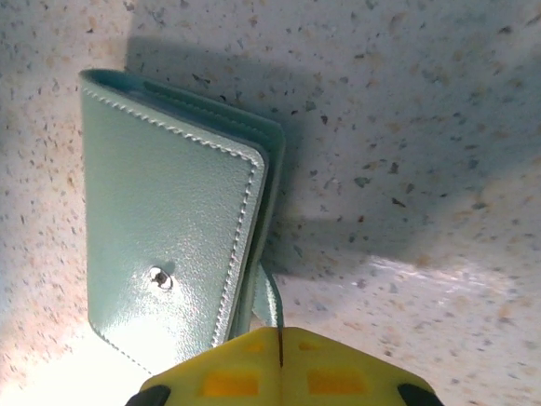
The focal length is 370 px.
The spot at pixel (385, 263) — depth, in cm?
11.3 centimeters
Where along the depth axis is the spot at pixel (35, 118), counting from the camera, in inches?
6.1 inches
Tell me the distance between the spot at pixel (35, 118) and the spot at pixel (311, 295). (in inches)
5.3 inches
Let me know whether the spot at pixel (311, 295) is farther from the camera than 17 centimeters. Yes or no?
no
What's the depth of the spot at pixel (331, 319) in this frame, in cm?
12.7 centimeters
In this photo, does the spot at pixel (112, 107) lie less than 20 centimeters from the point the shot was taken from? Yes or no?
yes
